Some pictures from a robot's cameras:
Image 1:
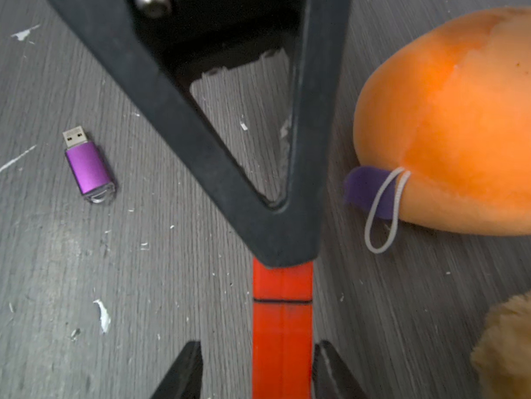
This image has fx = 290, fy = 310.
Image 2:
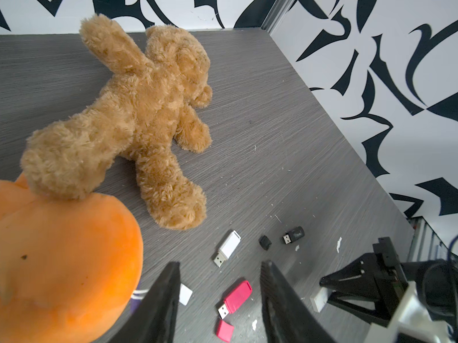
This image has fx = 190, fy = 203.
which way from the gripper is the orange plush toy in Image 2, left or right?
left
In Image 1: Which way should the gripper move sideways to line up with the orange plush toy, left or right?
right
